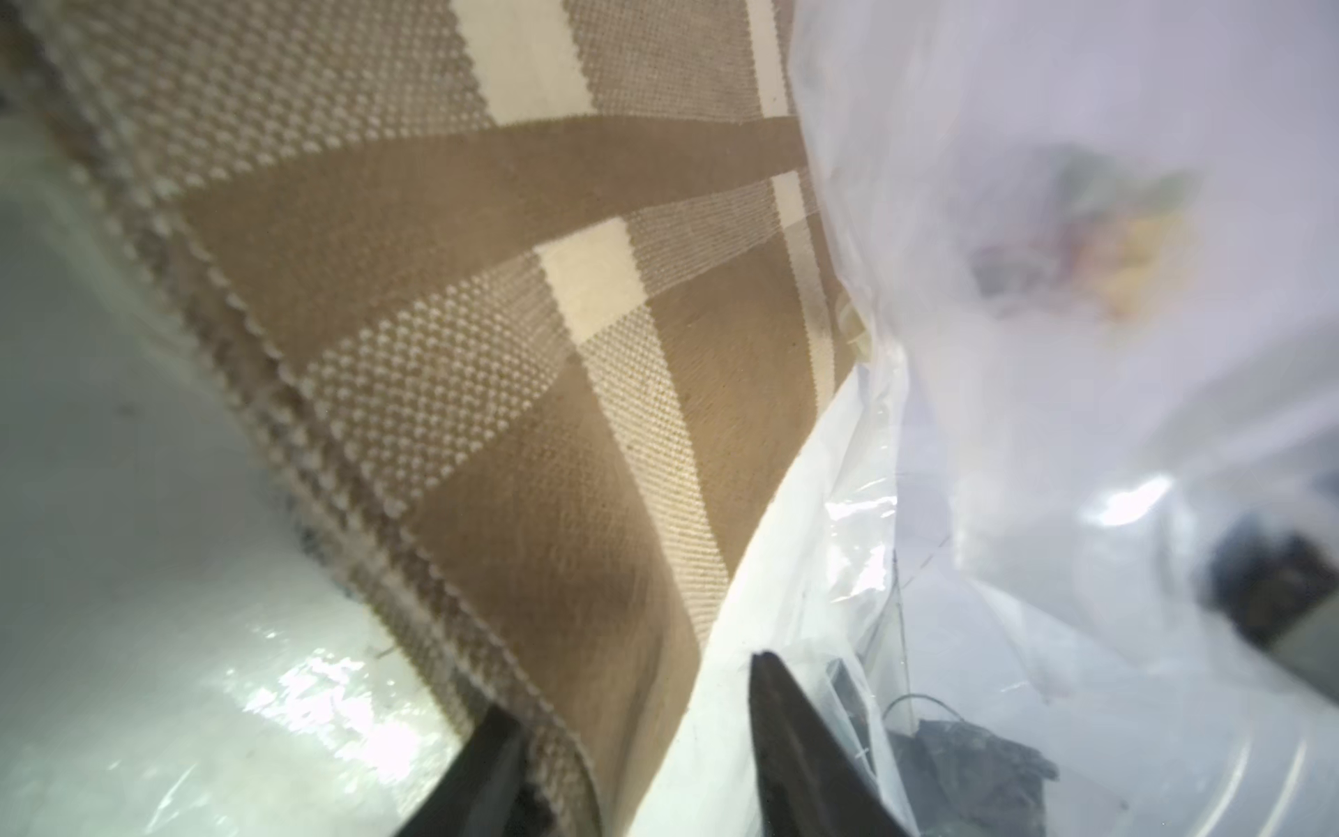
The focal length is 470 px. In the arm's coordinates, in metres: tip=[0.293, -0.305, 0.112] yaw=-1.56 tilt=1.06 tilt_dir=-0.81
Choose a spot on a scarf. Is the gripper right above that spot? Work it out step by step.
Scarf: pixel (507, 362)
Where the gripper would land: (636, 669)
Offset right in the image ≈ -0.031 m
Offset up in the image ≈ 0.056 m
Image right, in the arm's axes = (cos(yaw), sin(yaw)) = (cos(-1.56), sin(-1.56)) = (0.011, -1.000)
Image up, in the arm's axes = (-sin(yaw), cos(yaw)) = (1.000, 0.011)
Move = offset right × image right + offset up × image up = -0.031 × (0.011, -1.000) + 0.056 × (1.000, 0.011) = (0.056, 0.032) m
Goal = tip + move = (0.293, -0.305) + (0.056, 0.032) = (0.349, -0.273) m
Distance to move = √(0.056² + 0.032²) = 0.064 m
Lined up (within 0.02 m)? 0.064 ≥ 0.02, so no
